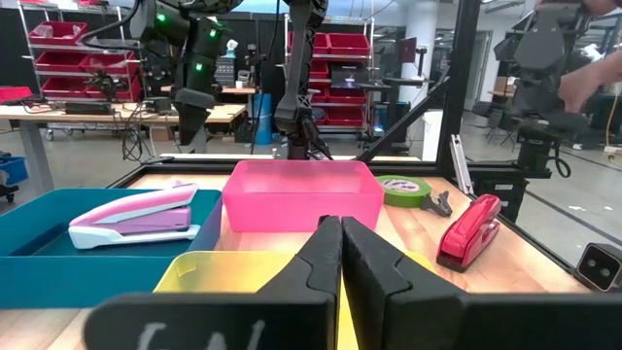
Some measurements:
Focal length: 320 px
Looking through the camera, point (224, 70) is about 444 cm away.
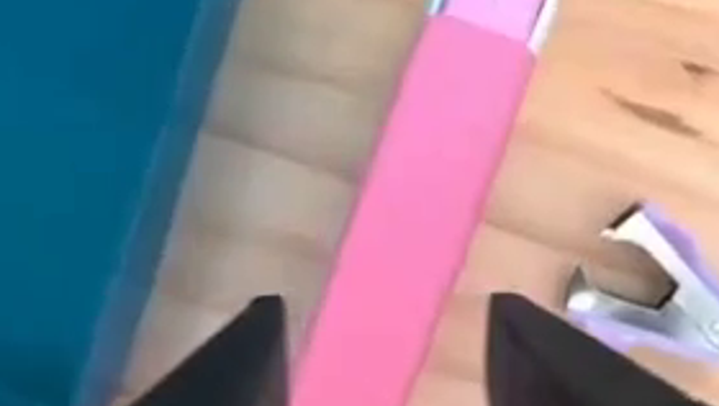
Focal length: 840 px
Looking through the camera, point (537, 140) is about 28 cm away.
